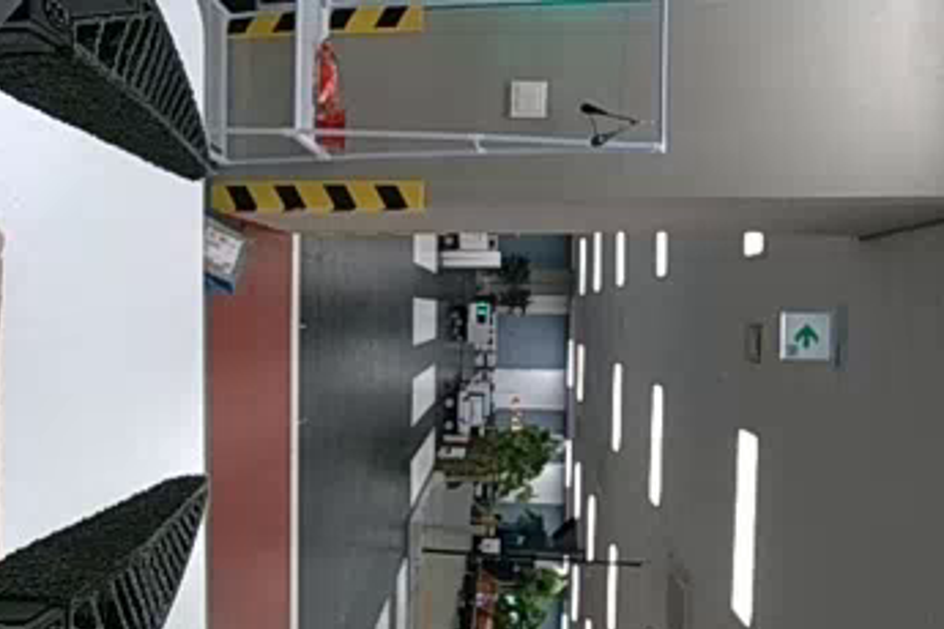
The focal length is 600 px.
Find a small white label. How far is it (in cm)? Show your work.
Pixel: (808, 326)
Edges: (781, 336), (833, 336)
Apparent size = 833 − 781 = 52 px
True size ≈ 24.5 cm
Distance = focal length × true size ÷ apparent size = 600 × 24.5 ÷ 52 = 282.7 cm
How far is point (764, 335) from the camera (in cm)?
370.9
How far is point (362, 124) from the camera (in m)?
2.12
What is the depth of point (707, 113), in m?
1.97
